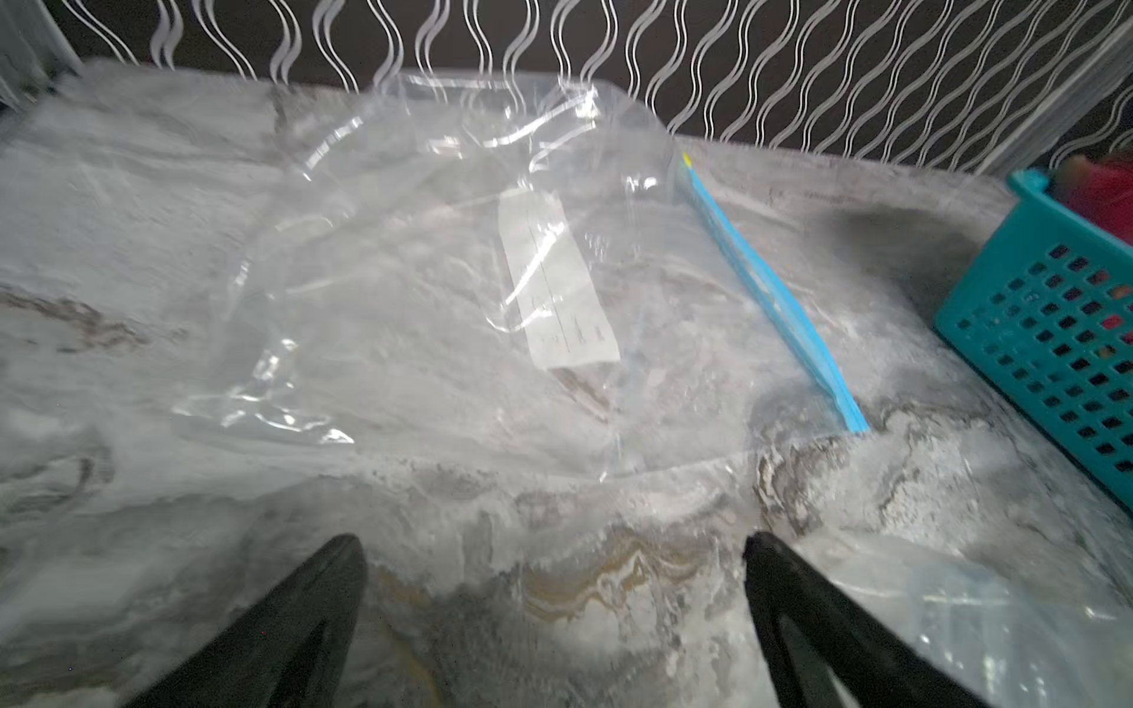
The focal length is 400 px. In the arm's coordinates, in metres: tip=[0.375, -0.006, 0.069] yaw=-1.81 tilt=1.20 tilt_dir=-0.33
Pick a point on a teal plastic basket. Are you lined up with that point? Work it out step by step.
Teal plastic basket: at (1024, 281)
Where the gripper would land if lowered straight down: (520, 607)
Offset right in the picture ≈ 0.312 m
Offset up in the picture ≈ 0.167 m
Picture right, in the arm's axes = (cos(yaw), sin(yaw)) = (cos(-1.81), sin(-1.81)) = (-0.237, -0.972)
Picture up, in the arm's axes = (-sin(yaw), cos(yaw)) = (0.972, -0.237)
Move = offset right · picture right + offset up · picture up = 0.312 · (-0.237, -0.972) + 0.167 · (0.972, -0.237) = (0.088, -0.343) m
Goal = tip + move = (0.375, -0.006) + (0.088, -0.343) = (0.463, -0.349) m
Length of the move = √(0.088² + (-0.343)²) = 0.354 m
Lined up (within 0.02 m)? 0.354 ≥ 0.02, so no
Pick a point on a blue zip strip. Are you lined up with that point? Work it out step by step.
Blue zip strip: at (769, 288)
Where the gripper would land if lowered straight down: (520, 607)
Offset right in the picture ≈ 0.165 m
Offset up in the picture ≈ 0.182 m
Picture right, in the arm's axes = (cos(yaw), sin(yaw)) = (cos(-1.81), sin(-1.81)) = (-0.237, -0.972)
Picture up, in the arm's axes = (-sin(yaw), cos(yaw)) = (0.972, -0.237)
Move = offset right · picture right + offset up · picture up = 0.165 · (-0.237, -0.972) + 0.182 · (0.972, -0.237) = (0.138, -0.204) m
Goal = tip + move = (0.375, -0.006) + (0.138, -0.204) = (0.513, -0.210) m
Length of the move = √(0.138² + (-0.204)²) = 0.246 m
Lined up (within 0.02 m)? 0.246 ≥ 0.02, so no
